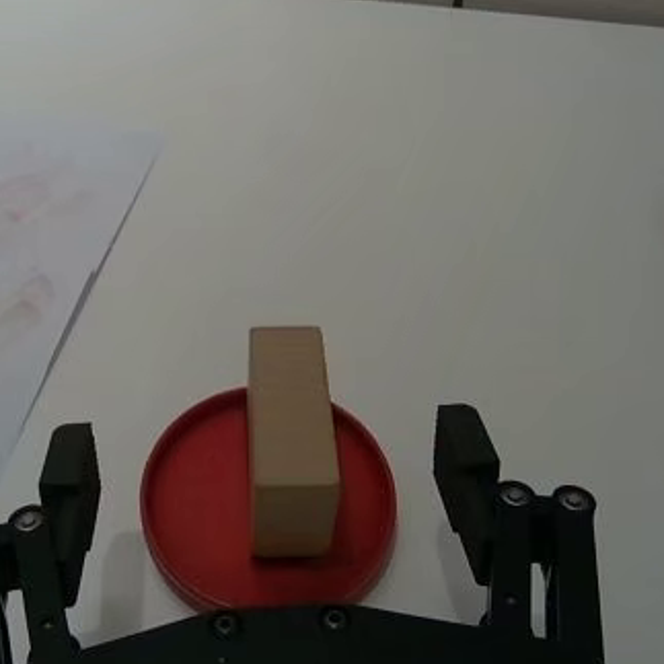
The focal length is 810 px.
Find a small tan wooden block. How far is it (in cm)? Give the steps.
Position in the image: (290, 414)
Edge pixels: (289, 328), (298, 556)
Size in pixels = √((298 - 289)² + (556 - 328)²) = 228 px
Actual size ≈ 5.3 cm
Distance = focal length · actual size / size in pixels = 810 · 5.3 / 228 = 18.8 cm
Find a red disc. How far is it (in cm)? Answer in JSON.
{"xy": [194, 482], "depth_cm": 20.7}
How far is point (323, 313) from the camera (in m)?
0.258
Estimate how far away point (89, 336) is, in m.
0.250
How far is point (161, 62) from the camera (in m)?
0.369
